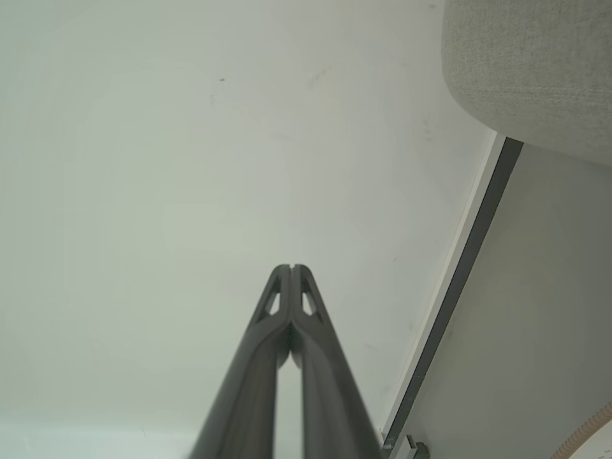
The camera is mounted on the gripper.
The range from the camera to point (178, 428) is 36.4 in.
The distance of point (90, 355) from point (178, 428) is about 14.8 in.
Seen from the camera, point (90, 355) lies at a depth of 30.5 in.
In this photo, of point (505, 360) and point (168, 20), the more distant one is point (505, 360).
Looking through the camera, point (252, 231) is about 26.5 in away.
